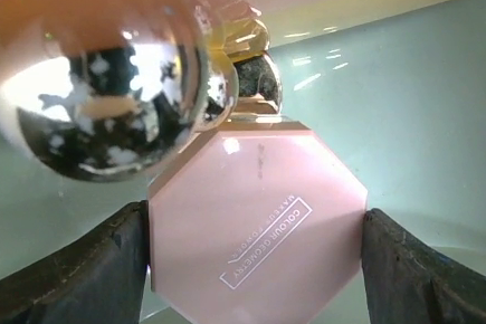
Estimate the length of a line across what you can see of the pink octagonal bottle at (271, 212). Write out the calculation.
True size ≈ 6.2 cm
Edge pixels: (175, 309), (332, 152)
Size in the image = √((332 − 175)² + (309 − 152)²) = 222 px
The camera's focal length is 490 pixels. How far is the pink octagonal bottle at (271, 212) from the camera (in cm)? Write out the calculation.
Depth = focal length × true size / size in the image = 490 × 6.2 / 222 = 13.7 cm
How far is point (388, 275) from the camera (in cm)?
11.1
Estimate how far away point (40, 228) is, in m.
0.260
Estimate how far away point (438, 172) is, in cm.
21.5
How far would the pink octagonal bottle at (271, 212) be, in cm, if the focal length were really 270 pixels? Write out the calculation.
Depth = focal length × true size / size in the image = 270 × 6.2 / 222 = 7.5 cm
